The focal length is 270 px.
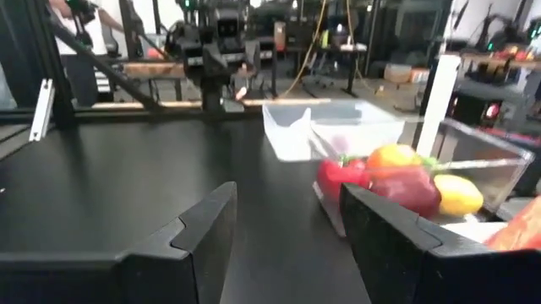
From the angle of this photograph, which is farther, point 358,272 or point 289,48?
point 289,48

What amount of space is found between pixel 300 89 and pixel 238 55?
437.9 centimetres

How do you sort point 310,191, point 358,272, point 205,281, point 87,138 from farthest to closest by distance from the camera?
point 87,138 > point 310,191 > point 358,272 > point 205,281

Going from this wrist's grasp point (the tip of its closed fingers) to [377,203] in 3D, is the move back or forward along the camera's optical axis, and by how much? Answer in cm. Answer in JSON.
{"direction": "back", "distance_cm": 2.4}

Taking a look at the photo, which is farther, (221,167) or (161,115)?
(161,115)

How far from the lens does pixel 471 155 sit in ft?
1.301

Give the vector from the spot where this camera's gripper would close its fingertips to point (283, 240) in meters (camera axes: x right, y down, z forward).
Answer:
(0.007, 0.086, 0.212)

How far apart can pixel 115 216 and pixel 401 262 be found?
373 millimetres

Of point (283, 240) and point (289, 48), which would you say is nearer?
point (283, 240)

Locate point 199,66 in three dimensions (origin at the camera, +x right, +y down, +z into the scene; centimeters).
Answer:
(-13.9, -16.9, 54.7)

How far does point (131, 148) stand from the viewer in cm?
55.2

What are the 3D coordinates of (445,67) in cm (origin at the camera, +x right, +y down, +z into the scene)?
(119.8, -57.1, 185.1)

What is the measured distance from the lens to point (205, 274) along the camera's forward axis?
2.63 inches

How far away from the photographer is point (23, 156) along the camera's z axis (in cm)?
51.0

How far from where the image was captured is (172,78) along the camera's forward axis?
1.712 metres

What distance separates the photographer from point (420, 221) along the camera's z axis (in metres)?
0.073

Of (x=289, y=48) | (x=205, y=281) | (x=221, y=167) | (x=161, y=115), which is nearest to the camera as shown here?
(x=205, y=281)

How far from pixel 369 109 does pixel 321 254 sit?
440mm

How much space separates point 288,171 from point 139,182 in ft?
0.800

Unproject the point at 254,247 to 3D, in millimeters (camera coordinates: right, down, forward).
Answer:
(-17, 108, 310)

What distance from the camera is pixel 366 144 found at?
52.2 cm

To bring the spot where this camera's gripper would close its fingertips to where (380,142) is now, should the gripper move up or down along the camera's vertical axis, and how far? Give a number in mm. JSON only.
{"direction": "up", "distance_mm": 35}

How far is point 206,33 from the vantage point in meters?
0.573

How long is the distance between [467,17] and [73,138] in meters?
5.408

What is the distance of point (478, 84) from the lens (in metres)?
3.341

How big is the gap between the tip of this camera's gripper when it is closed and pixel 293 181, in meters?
0.340

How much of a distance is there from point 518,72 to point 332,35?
260.0cm
